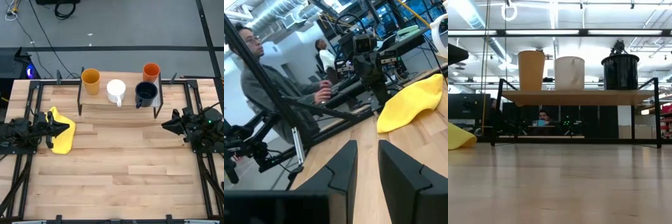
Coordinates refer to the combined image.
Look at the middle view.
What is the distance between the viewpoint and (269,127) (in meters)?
0.889

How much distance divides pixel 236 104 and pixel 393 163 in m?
5.026

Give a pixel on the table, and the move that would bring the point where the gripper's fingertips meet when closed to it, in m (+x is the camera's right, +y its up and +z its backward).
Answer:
(427, 149), offset (0.172, -0.059, -0.293)

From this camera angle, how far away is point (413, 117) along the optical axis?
1.744ft

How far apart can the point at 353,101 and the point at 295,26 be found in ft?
14.154

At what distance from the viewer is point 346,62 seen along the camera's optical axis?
604mm

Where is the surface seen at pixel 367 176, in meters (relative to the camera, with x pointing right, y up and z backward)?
(0.071, -0.143, -0.442)

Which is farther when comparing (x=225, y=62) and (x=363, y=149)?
(x=225, y=62)

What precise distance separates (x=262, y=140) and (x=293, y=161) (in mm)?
208

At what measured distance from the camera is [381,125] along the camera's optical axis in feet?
1.969

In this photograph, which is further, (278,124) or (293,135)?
(278,124)

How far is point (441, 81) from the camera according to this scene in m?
0.573

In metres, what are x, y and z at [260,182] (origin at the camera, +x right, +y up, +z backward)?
(-1.345, -1.254, -3.675)

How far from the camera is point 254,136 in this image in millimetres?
899

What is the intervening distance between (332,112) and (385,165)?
27.63 inches

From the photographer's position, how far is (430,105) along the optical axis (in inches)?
20.76

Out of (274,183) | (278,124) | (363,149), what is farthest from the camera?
(274,183)

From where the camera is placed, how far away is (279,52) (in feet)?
16.069
